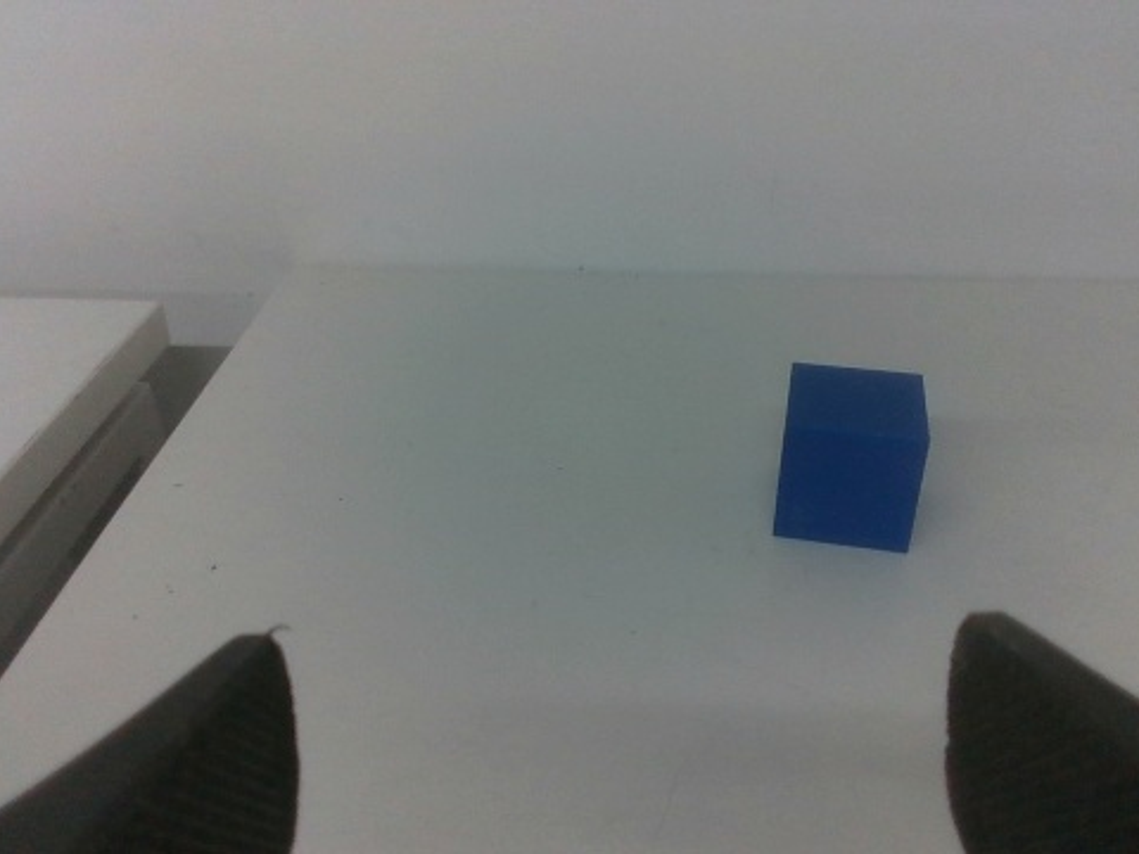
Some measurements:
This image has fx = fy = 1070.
From the image, the width of the blue cube is estimated at 2.0 in.
From where the picture was taken, the blue cube is about 15.1 in away.
